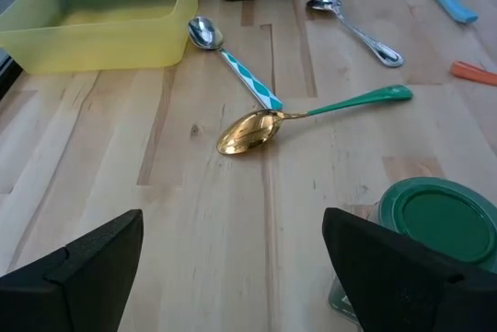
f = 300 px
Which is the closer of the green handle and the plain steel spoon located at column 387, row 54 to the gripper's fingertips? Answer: The green handle
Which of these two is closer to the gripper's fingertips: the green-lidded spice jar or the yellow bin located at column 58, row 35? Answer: The green-lidded spice jar
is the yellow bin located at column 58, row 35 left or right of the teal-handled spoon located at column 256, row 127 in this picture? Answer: Left
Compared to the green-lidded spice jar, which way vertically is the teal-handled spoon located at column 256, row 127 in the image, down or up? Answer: Up
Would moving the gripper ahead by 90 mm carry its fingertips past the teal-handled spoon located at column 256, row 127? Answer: No
